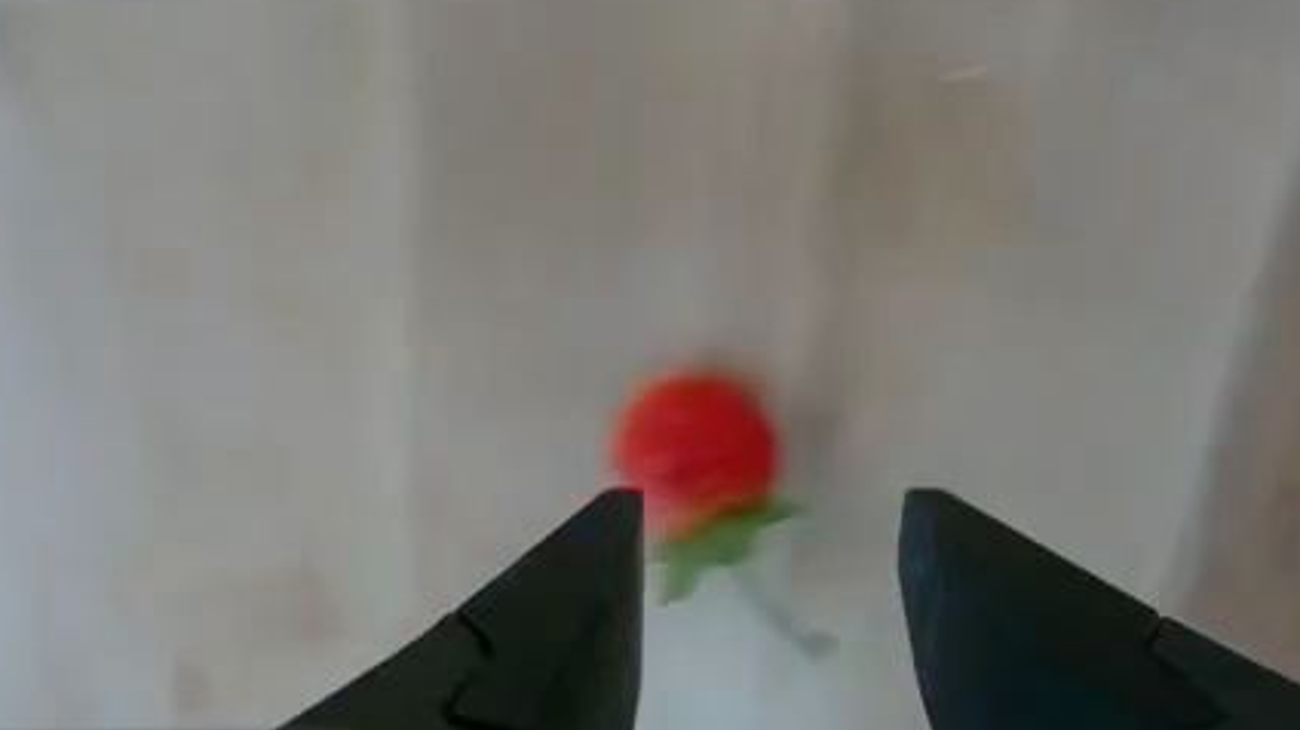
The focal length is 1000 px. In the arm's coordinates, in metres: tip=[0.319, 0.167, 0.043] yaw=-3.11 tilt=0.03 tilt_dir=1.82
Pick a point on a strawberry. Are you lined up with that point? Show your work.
Strawberry: pixel (697, 446)
Spot straight below the gripper: (762, 363)
Error right in the image ≈ -0.010 m
Error up in the image ≈ -0.013 m
Image right, in the arm's axes = (cos(yaw), sin(yaw)) = (cos(-3.11), sin(-3.11)) = (-1.000, -0.032)
Image up, in the arm's axes = (-sin(yaw), cos(yaw)) = (0.032, -1.000)
Move = error right · image right + error up · image up = -0.010 · (-1.000, -0.032) + (-0.013) · (0.032, -1.000) = (0.010, 0.013) m
New position = tip + move = (0.319, 0.167) + (0.010, 0.013) = (0.329, 0.180) m
Length of the move = √(0.010² + 0.013²) = 0.016 m
Lined up (within 0.02 m)? 0.016 < 0.02, so yes
